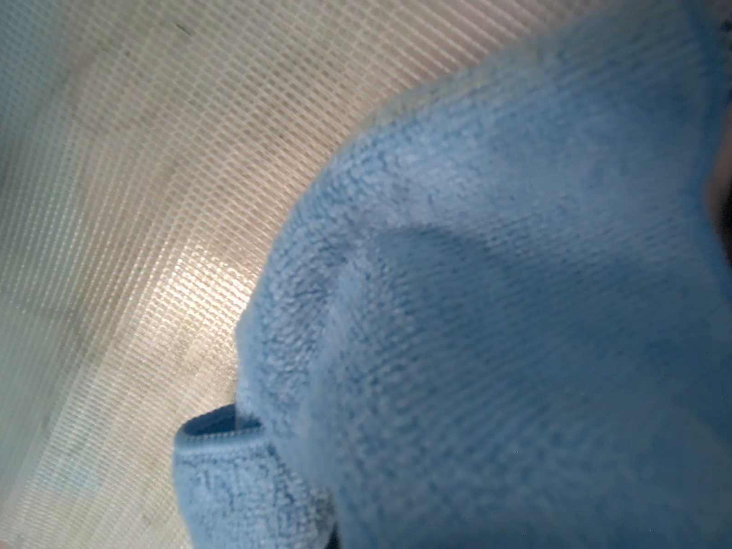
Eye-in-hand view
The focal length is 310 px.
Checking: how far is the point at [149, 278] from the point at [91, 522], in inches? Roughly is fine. 5 in
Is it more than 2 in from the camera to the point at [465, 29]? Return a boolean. True
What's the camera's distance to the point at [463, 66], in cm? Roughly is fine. 9 cm
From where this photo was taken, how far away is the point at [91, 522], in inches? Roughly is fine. 6 in
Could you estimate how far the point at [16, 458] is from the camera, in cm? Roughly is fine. 16 cm
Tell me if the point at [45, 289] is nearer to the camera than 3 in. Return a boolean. False
